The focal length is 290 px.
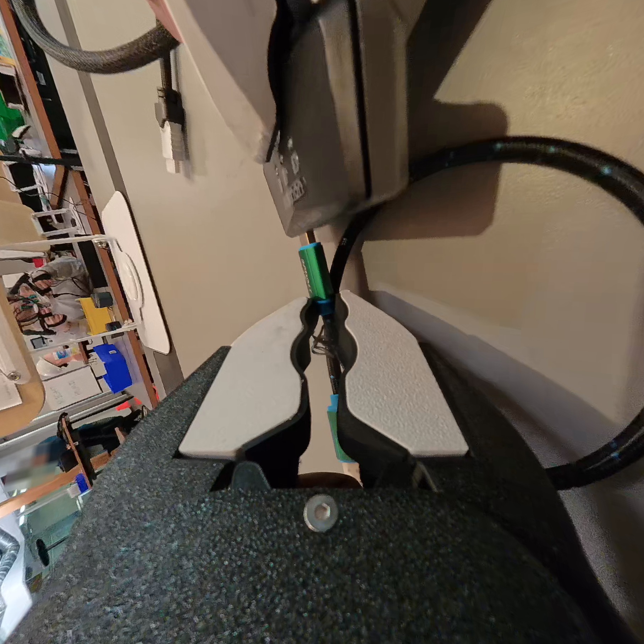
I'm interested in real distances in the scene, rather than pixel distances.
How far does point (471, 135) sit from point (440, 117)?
1.4cm

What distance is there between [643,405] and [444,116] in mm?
113

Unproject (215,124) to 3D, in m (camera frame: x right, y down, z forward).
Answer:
(-0.072, -0.135, 0.194)

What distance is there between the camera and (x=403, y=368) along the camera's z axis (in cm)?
8.6

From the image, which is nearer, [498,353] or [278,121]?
[278,121]

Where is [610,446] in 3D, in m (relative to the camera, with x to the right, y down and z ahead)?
(0.094, 0.041, 0.093)

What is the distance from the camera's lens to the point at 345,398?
7.6 cm

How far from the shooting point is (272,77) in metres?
0.078

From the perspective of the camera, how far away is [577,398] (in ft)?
0.319

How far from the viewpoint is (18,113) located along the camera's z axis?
143.8 cm

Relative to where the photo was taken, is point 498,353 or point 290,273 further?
point 290,273

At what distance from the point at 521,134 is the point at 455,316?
64 millimetres

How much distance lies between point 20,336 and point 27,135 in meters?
1.719

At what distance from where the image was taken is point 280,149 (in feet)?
0.318

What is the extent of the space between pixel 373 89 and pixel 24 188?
2279mm

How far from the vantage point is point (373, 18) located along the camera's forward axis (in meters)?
0.054

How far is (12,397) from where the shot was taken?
15.19 inches

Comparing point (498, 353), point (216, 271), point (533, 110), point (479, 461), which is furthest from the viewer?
point (216, 271)

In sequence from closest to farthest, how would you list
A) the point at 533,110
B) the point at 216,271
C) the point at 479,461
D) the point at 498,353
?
the point at 479,461 → the point at 533,110 → the point at 498,353 → the point at 216,271

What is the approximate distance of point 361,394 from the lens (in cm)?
7.7

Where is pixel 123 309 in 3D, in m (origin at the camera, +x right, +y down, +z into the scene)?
(-0.985, -0.056, 1.426)

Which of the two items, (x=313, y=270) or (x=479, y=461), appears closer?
(x=479, y=461)

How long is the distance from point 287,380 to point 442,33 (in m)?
0.125
